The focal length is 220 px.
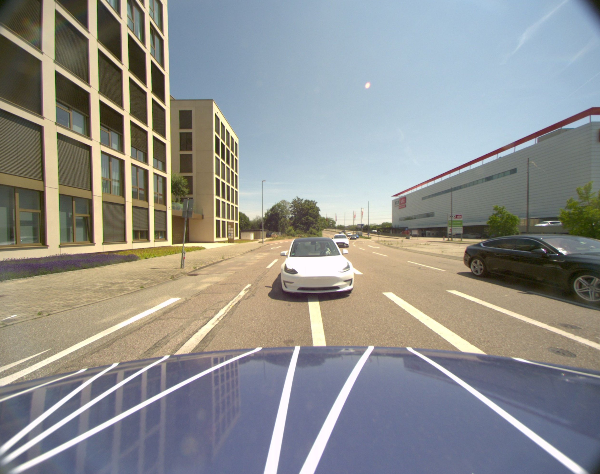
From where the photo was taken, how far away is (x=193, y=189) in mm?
34910

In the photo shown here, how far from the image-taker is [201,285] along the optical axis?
7800 mm

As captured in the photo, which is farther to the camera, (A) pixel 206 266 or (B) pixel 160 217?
(B) pixel 160 217

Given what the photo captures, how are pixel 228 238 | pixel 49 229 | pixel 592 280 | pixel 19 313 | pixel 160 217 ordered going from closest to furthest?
pixel 592 280, pixel 19 313, pixel 49 229, pixel 160 217, pixel 228 238

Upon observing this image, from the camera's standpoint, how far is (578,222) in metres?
26.1

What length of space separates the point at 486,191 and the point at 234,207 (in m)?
89.8

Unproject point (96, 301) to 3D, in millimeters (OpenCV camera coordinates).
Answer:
(-5697, 1821, 6033)

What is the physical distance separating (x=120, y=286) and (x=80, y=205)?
36.1 ft

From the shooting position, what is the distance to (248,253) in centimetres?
2033

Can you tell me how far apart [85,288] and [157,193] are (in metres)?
16.9

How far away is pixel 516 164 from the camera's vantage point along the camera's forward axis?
227 ft

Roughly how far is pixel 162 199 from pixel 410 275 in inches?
961

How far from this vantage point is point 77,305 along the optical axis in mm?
5727

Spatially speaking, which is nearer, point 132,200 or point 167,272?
point 167,272

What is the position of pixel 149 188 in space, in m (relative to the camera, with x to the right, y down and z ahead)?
(-13.88, -4.45, 19.91)

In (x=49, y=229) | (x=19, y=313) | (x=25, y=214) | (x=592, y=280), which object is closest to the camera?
(x=592, y=280)

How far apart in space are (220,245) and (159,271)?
19883 millimetres

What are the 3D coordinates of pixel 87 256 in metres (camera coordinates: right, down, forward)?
(-12.61, 1.18, 12.79)

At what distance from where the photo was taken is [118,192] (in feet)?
56.1

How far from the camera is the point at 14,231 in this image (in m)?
11.6

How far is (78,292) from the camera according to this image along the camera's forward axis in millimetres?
6799

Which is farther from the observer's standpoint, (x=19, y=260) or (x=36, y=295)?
(x=19, y=260)

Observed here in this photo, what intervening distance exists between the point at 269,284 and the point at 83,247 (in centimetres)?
1434
